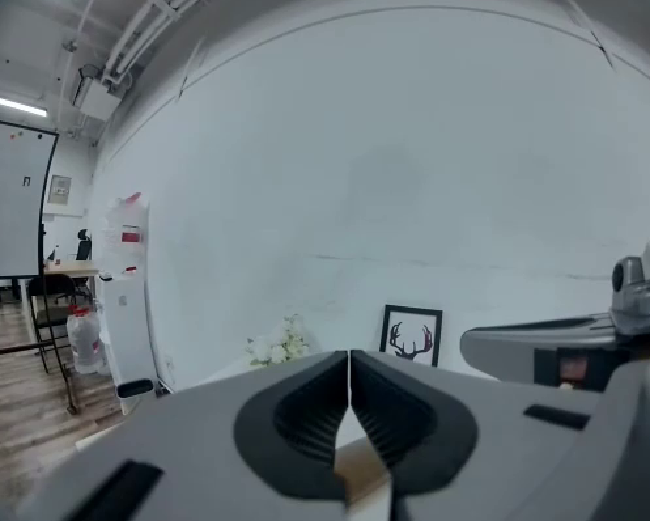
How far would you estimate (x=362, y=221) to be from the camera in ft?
1.81

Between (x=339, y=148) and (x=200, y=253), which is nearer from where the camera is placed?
(x=339, y=148)

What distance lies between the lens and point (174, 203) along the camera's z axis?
94.7 centimetres

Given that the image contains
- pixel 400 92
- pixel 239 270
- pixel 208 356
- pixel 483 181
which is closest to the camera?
pixel 483 181

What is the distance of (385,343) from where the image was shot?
1.609ft

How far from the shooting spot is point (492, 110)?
1.236 ft

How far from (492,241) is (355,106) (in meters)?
0.59

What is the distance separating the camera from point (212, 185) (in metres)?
0.81

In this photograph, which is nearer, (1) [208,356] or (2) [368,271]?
(2) [368,271]

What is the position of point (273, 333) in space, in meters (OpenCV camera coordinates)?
(-0.149, 0.208, 0.546)

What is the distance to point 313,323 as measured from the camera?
24.57 inches

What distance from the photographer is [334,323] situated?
59.5cm

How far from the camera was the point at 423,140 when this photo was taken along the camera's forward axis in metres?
0.47

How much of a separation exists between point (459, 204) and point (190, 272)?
1134mm

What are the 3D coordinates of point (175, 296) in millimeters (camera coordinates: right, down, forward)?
(-826, 198, 963)

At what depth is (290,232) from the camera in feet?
2.12

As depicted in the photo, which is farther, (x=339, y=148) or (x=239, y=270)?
(x=239, y=270)

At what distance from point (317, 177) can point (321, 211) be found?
0.374 ft

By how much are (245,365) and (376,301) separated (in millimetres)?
416

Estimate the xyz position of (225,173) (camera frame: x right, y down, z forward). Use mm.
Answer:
(-432, -369, 770)

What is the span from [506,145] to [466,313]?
0.50 metres

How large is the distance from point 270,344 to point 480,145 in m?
0.80

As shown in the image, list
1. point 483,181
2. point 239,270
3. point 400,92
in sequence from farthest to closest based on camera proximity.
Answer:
1. point 239,270
2. point 400,92
3. point 483,181
